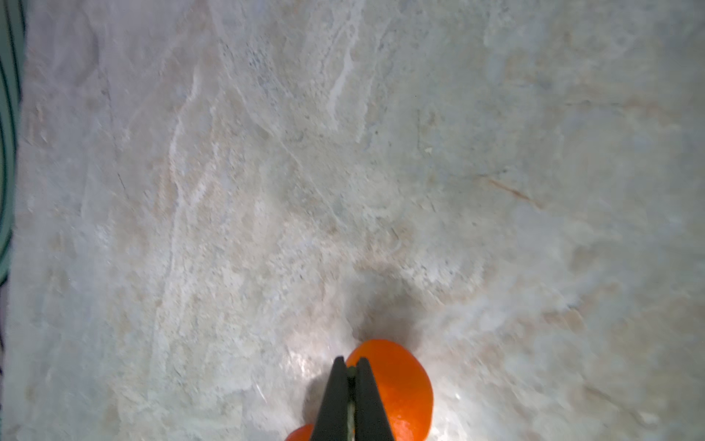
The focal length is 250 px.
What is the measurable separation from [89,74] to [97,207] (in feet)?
0.24

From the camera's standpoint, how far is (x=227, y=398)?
0.16 meters

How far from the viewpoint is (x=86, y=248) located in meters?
0.16

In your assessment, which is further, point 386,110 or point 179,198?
point 179,198

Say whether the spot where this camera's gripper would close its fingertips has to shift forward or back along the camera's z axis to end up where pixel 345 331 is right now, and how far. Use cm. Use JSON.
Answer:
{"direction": "forward", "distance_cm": 4.4}

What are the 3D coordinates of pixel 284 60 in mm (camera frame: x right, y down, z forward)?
(-32, -80, 127)

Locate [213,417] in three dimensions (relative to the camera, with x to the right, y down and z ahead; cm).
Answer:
(-8.8, 11.7, 16.2)

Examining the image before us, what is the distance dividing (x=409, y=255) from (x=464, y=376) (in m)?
0.07

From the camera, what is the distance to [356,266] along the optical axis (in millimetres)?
133

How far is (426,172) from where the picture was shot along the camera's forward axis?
4.77 inches

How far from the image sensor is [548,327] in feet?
0.39

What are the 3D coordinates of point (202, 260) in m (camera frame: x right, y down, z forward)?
(-0.088, 0.019, 0.149)

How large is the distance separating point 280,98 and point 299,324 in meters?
0.12

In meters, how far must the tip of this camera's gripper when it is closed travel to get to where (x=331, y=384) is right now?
0.02

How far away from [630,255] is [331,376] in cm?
13.9

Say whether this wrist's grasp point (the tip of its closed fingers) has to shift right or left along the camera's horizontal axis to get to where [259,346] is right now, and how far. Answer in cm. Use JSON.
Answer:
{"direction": "left", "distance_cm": 5.2}

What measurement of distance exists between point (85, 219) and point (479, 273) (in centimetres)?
24.1

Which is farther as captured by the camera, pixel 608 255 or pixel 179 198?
pixel 179 198

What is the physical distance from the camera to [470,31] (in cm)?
11.1

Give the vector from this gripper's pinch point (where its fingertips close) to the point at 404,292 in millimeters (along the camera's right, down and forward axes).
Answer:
(30, -18, 36)

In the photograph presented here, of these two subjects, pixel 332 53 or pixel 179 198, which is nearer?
pixel 332 53

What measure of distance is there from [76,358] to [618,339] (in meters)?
0.33

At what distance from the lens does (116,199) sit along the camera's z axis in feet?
0.51

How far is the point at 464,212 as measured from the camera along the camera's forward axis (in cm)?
12.0

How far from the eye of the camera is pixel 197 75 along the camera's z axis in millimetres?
136
